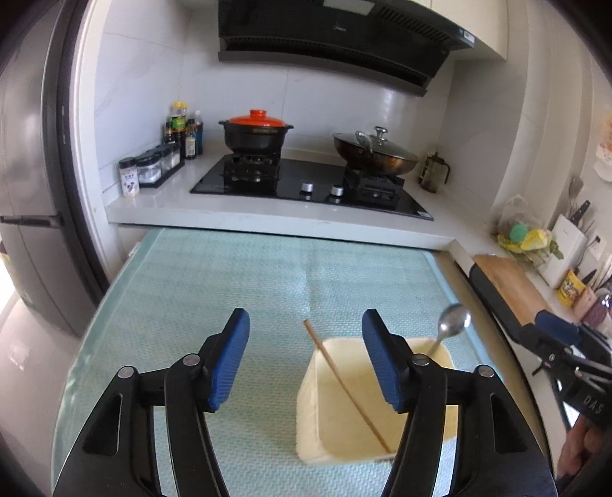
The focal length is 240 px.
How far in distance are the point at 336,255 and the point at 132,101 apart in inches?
30.22

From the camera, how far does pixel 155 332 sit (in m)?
0.31

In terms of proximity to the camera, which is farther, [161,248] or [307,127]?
[307,127]

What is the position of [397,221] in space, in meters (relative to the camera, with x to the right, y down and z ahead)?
(0.264, -0.090, 0.627)

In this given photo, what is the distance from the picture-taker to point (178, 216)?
517 millimetres

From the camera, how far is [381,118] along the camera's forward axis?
90.7 centimetres

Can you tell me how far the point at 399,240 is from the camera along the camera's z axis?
60.2cm

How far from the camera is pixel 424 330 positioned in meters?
0.40

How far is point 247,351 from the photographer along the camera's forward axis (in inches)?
12.76

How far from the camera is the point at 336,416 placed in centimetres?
25.5

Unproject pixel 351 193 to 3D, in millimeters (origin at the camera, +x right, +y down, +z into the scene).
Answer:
(150, -188, 724)

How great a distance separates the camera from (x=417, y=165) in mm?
1028

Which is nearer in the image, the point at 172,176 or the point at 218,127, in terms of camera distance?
the point at 172,176

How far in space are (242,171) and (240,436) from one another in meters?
0.69

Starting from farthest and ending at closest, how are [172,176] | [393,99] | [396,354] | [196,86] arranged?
1. [393,99]
2. [196,86]
3. [172,176]
4. [396,354]

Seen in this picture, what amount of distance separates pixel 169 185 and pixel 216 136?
427 millimetres

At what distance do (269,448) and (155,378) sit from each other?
0.794ft

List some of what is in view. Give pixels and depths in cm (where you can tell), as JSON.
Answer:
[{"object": "teal mat", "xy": [230, 291], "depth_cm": 41.4}, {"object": "metal spoon", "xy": [453, 319]}, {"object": "lidded wok", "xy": [375, 153], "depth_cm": 63.0}, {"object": "cream plastic bin", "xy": [314, 417], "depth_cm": 16.1}, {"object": "wooden chopstick", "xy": [344, 386]}, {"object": "red lid", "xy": [257, 120], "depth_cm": 63.6}]
